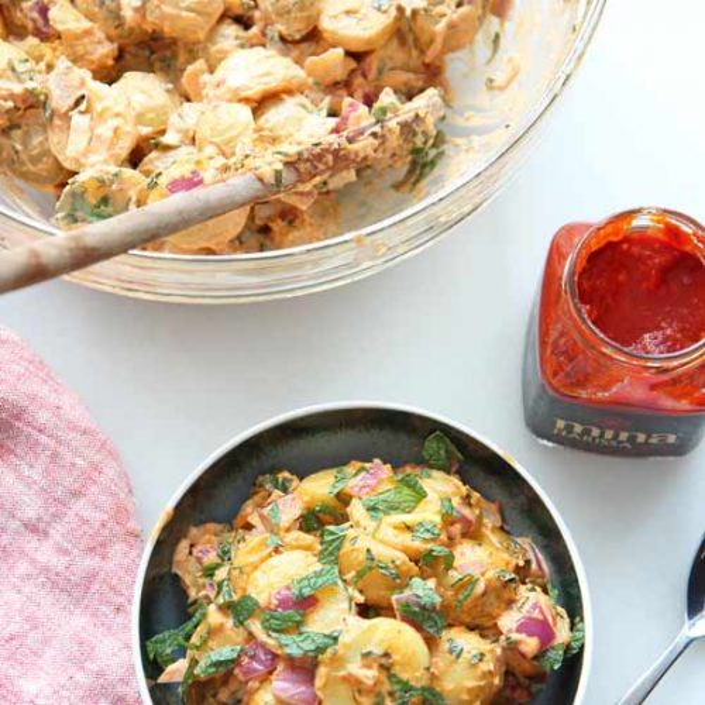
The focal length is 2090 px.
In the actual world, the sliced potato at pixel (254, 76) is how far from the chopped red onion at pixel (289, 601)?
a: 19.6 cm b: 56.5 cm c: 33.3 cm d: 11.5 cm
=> a
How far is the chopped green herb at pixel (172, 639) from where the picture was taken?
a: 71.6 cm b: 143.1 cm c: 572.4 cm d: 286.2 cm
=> a
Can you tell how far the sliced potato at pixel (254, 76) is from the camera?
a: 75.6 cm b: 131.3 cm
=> a
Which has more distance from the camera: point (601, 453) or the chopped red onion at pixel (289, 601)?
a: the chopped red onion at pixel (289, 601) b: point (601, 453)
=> b
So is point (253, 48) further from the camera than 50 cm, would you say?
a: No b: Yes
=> b
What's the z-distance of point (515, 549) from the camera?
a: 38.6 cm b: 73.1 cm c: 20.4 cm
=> b
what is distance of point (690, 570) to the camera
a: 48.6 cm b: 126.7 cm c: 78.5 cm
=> c
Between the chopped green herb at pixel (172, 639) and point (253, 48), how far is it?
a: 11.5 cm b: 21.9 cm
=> b
